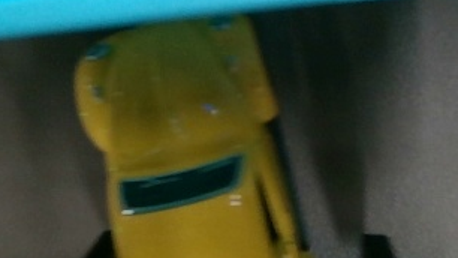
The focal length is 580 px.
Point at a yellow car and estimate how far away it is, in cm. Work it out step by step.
Pixel: (174, 96)
Endpoints: (113, 238), (287, 192)
Apparent span = sqrt((287 - 113)^2 + (238 - 192)^2) = 180 px
True span ≈ 4.0 cm
Depth = focal length * true span / apparent span = 580 * 4.0 / 180 = 12.9 cm
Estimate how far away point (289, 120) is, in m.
0.163
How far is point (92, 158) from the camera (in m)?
0.165
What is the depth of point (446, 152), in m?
0.163
